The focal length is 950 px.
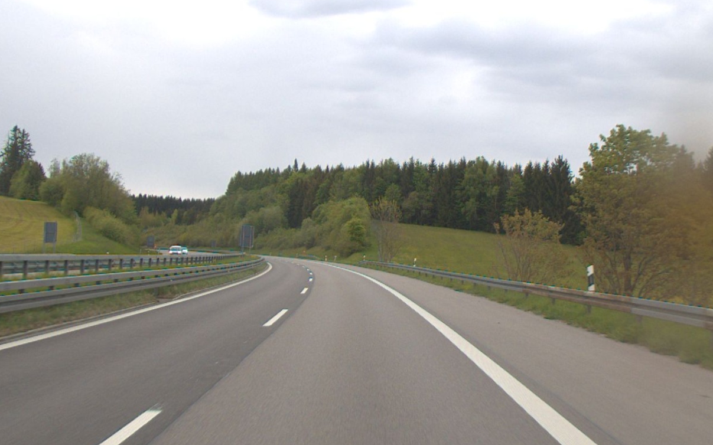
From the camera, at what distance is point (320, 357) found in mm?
13887

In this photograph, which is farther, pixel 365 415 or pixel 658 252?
pixel 658 252

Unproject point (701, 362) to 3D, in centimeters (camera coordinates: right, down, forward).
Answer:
(504, 195, 1373)

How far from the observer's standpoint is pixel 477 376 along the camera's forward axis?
39.0 feet

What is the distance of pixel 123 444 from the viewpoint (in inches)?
300

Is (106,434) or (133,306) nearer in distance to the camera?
(106,434)

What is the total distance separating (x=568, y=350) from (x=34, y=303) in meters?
11.0

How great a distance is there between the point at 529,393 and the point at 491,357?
3.64 metres

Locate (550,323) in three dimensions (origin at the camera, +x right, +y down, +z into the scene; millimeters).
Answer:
(4412, 2182, 21546)

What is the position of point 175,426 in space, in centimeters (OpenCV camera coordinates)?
(-160, 172, 845)

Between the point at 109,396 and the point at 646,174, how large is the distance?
107ft

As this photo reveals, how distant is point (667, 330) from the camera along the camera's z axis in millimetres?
16358

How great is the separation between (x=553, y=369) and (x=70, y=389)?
6089 mm

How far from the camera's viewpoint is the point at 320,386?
10956mm

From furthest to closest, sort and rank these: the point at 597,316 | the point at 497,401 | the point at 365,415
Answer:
1. the point at 597,316
2. the point at 497,401
3. the point at 365,415

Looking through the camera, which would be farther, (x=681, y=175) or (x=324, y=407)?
(x=681, y=175)

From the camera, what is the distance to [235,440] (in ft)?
26.1

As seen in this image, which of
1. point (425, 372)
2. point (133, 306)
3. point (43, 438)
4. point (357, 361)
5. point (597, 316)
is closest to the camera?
point (43, 438)

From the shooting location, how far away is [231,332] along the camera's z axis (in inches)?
717

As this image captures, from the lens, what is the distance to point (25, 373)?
40.2 feet

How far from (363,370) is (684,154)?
32503 mm

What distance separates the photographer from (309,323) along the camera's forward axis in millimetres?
21174

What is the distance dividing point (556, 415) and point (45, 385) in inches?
230
